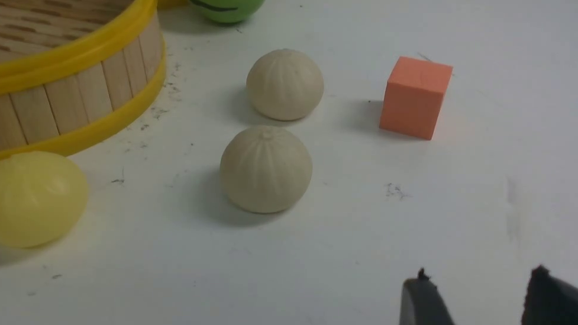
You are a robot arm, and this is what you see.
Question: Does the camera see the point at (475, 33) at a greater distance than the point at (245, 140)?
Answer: yes

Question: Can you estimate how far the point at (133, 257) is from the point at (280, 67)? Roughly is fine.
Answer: approx. 6 inches

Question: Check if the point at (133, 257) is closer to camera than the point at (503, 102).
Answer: yes

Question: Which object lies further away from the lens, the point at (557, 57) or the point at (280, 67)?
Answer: the point at (557, 57)

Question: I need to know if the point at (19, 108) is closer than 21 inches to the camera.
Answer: yes

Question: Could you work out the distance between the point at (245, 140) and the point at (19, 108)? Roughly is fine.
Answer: approx. 5 inches

